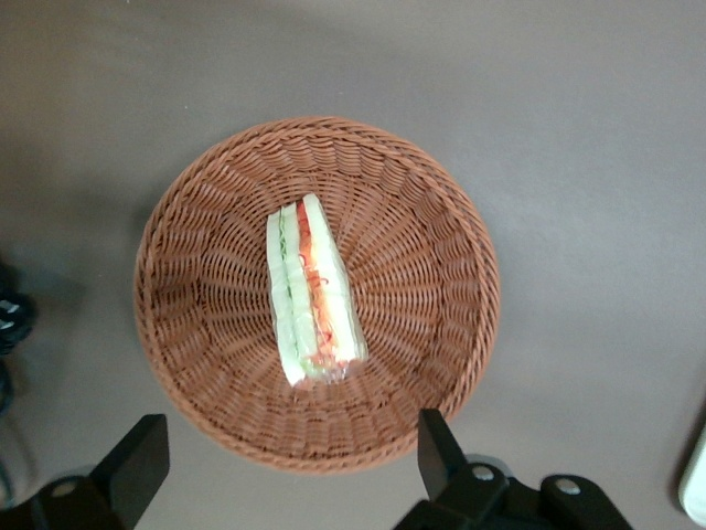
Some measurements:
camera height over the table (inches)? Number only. 15.2
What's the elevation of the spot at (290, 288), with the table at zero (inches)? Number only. 3.6
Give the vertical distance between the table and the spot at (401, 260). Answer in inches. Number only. 0.7
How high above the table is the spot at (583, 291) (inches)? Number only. 0.0
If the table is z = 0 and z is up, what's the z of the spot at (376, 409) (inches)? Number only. 0.9
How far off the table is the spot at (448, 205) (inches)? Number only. 2.4
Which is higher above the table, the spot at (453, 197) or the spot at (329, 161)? spot at (453, 197)
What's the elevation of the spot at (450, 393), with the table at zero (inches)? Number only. 2.2
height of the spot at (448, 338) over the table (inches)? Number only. 1.0
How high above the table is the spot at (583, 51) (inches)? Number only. 0.0
